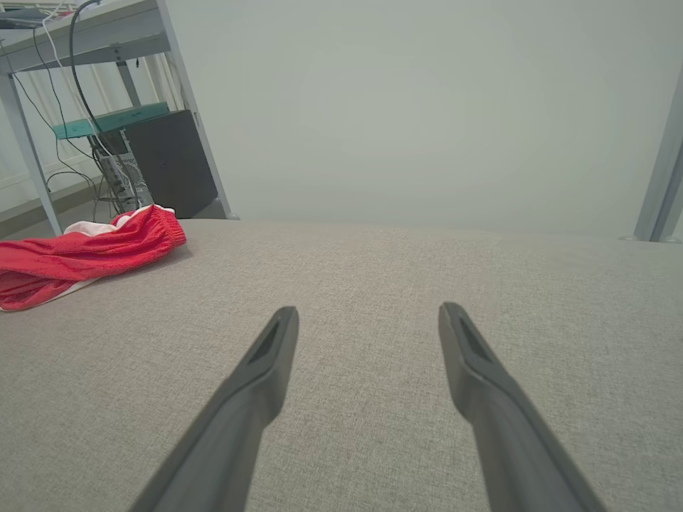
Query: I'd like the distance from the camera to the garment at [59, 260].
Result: Seen from the camera, the garment at [59, 260] lies at a depth of 0.422 metres.
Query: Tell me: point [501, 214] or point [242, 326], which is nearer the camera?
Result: Measured from the camera, the closer of point [501, 214] and point [242, 326] is point [242, 326].
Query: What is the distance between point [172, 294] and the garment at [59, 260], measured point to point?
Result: Point [172, 294] and the garment at [59, 260] are 0.156 metres apart.
